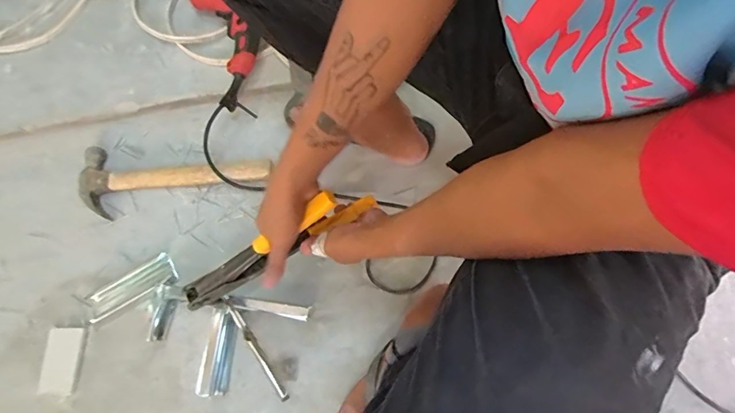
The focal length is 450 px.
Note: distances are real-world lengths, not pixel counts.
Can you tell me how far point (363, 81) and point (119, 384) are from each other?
0.581 m

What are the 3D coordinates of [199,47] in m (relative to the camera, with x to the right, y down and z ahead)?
(-0.295, -0.280, 0.785)

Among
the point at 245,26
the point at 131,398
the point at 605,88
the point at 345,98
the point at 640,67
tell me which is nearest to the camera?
the point at 640,67

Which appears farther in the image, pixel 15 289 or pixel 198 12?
pixel 198 12

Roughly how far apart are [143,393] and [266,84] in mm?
528

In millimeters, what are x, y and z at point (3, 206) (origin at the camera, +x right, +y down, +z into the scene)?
(-614, 0, 754)

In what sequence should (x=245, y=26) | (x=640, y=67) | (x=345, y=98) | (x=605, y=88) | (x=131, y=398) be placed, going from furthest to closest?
(x=245, y=26)
(x=131, y=398)
(x=345, y=98)
(x=605, y=88)
(x=640, y=67)

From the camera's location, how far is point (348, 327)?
2.260 ft

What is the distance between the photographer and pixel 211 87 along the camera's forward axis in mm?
779

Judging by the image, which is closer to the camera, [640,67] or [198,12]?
[640,67]

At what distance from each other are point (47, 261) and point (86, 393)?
0.760ft

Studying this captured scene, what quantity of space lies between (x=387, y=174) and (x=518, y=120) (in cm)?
42.2

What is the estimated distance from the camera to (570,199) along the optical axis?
0.258m

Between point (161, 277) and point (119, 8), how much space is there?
50.6 centimetres

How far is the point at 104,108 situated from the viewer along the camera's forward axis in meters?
0.760

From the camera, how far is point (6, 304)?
706 mm

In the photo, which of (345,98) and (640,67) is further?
(345,98)

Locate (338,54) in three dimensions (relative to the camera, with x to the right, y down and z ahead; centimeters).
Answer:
(-2.6, -13.6, 40.1)

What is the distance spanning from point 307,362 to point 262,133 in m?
0.393

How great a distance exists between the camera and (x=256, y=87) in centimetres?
77.7

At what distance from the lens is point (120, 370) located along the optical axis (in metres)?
0.667

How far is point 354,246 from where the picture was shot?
1.676ft

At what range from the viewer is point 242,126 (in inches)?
31.06
